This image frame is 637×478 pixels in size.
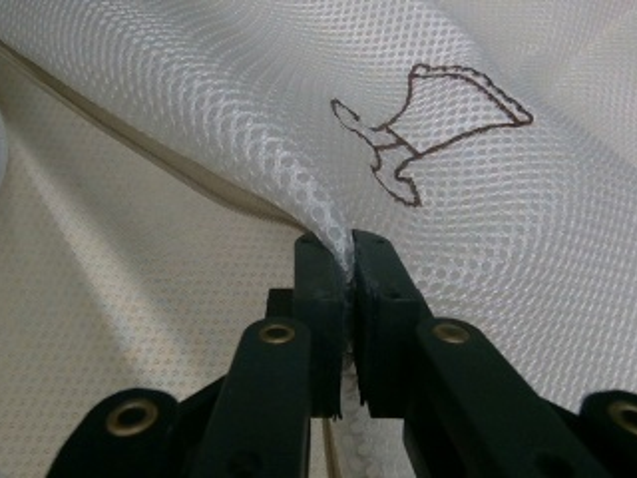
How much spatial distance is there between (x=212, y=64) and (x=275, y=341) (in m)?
0.109

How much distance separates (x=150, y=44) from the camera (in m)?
0.148

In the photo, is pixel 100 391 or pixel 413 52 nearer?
pixel 100 391

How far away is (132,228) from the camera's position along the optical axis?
17.9 cm

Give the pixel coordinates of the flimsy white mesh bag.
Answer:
[480, 261]

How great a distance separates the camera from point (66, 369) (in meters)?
0.157

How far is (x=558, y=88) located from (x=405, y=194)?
0.402 ft

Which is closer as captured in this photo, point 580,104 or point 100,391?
point 100,391

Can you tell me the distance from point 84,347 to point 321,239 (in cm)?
10.9

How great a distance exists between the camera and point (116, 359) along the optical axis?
158 mm

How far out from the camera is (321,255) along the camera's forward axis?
103 mm

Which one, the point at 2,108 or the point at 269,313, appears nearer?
the point at 269,313

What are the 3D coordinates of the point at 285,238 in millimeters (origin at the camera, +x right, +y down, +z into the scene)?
(-13, 0, 169)

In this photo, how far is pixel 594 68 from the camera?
245mm

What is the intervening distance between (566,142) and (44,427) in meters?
0.235

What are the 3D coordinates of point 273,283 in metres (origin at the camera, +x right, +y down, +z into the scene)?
(-0.017, 0.017, 0.166)

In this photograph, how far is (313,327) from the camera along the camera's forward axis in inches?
3.27

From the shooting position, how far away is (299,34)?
21.6cm
